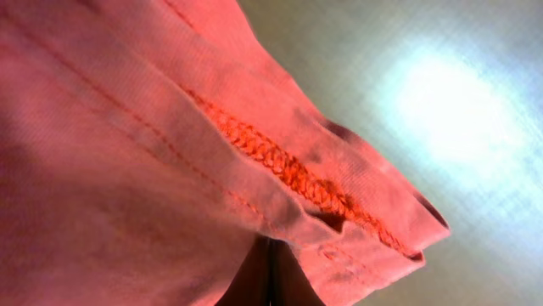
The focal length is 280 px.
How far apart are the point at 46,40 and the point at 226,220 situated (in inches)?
2.66

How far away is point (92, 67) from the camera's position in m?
0.070

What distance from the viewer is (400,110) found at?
0.083 m

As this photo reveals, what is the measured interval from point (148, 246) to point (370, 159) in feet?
0.256

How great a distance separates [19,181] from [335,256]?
10.0 centimetres

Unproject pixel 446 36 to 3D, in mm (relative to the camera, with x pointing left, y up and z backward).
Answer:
(-50, 32, -76)

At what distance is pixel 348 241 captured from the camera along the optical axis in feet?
0.302

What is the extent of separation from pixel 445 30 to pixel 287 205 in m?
0.067

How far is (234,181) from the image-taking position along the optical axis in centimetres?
8.3

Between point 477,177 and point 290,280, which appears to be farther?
point 477,177

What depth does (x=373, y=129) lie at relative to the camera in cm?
8.5

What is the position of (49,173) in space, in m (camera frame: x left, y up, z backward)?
(0.064, -0.006, -0.079)

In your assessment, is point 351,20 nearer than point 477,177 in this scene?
Yes

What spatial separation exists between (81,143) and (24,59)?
24 mm

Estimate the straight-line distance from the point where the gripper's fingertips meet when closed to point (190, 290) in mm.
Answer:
33

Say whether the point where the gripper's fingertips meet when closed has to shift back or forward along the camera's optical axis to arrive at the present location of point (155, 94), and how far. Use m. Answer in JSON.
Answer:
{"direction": "back", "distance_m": 0.021}

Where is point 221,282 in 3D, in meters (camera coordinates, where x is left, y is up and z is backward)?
(0.017, -0.047, -0.099)

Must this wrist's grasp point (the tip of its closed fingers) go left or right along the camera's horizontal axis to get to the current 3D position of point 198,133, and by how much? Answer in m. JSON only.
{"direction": "left", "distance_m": 0.020}

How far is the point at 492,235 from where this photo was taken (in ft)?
0.348

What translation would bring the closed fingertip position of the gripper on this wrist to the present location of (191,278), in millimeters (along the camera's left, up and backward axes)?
(27, -10, -3)

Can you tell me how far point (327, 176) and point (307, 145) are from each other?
0.039 feet

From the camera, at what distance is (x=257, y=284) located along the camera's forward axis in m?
0.063

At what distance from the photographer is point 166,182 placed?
8.4 cm

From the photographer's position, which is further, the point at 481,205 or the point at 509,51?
the point at 481,205

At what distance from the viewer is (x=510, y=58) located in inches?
3.17
